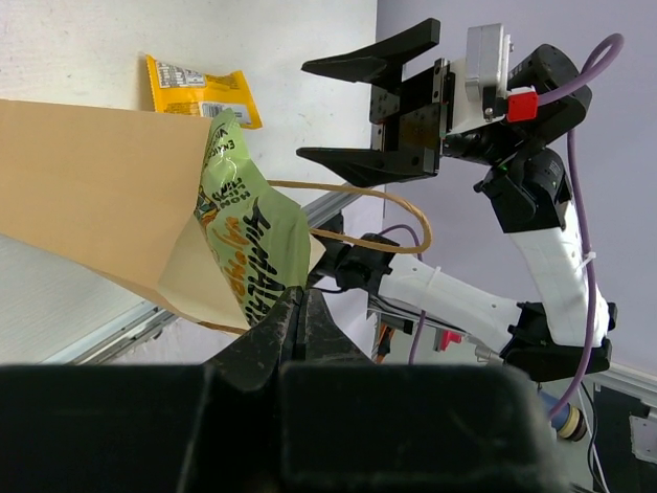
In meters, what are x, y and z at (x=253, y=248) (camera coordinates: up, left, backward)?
(-0.001, 0.031, -0.171)

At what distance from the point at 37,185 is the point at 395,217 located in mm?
779

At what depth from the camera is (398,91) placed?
379mm

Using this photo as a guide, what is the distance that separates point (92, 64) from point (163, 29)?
0.262 feet

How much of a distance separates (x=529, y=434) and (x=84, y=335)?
43.1cm

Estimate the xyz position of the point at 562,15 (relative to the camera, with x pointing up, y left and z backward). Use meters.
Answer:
(0.351, -0.355, -0.629)

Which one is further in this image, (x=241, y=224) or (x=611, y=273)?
(x=611, y=273)

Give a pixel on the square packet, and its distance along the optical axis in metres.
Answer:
[248,242], 0.171 metres

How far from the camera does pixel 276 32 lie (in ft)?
1.652

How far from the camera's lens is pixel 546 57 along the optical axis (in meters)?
0.343

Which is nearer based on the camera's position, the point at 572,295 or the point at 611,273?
the point at 572,295

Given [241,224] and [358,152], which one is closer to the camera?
[241,224]

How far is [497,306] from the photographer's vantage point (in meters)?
0.570

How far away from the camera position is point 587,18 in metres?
0.616

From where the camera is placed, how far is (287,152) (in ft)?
1.915

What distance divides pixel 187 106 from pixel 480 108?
0.850ft

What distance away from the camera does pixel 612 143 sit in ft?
2.165

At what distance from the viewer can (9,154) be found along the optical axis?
0.232 meters
